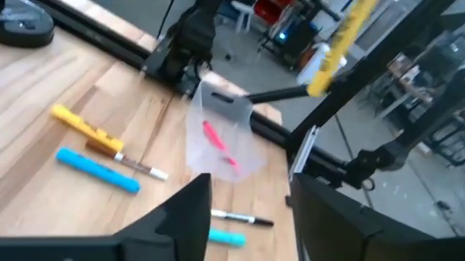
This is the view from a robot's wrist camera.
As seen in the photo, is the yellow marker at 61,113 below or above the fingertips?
Above.

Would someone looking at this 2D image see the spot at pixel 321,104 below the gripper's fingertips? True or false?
False.

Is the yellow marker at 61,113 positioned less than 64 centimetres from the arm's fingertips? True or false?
True.

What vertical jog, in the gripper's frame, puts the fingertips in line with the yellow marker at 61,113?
Down by 4.1 centimetres.

